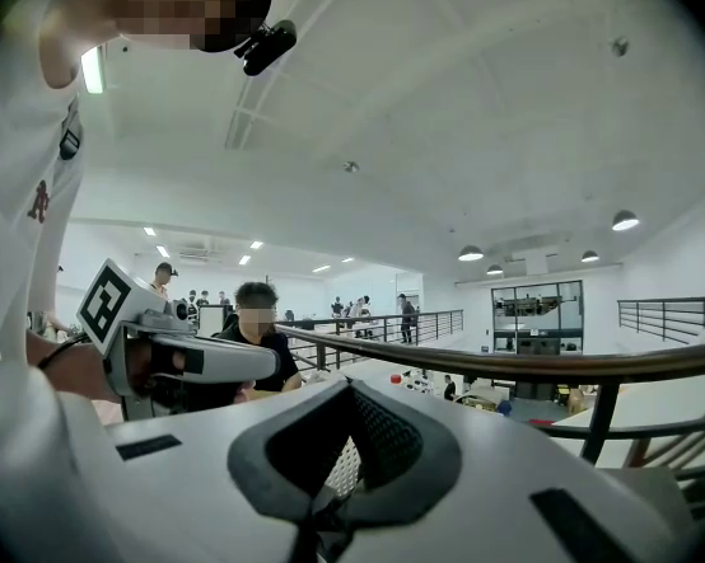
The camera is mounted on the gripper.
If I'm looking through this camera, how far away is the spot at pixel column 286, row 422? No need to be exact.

6 centimetres

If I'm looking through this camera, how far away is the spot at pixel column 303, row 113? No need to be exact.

188 centimetres

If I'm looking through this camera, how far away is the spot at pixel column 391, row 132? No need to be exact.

220 centimetres

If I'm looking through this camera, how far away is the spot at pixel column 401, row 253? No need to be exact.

402 centimetres

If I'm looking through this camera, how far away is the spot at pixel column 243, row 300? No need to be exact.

83 centimetres

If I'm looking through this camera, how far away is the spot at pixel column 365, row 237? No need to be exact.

344 centimetres

